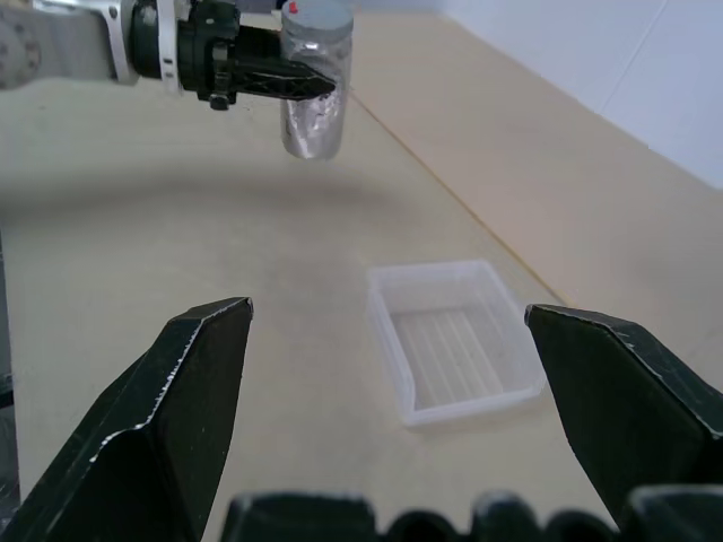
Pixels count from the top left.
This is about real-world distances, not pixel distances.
The distance of point column 420, row 459 from point column 71, row 40 is about 34 centimeters.
Looking through the camera, point column 420, row 459 is about 26 centimeters away.
The 3D distance between point column 339, row 368 and point column 588, row 360 comes to 23 centimeters.
Of point column 588, row 360 and point column 329, row 146, the one nearer the lens is point column 588, row 360.
Point column 45, row 26 lies at roughly 27 centimeters from the camera.
The camera is separated from point column 376, row 281 by 34 centimeters.
Point column 71, row 40 sits 28 centimeters from the camera.
In this image, the depth of point column 339, row 368 is roughly 30 centimeters.
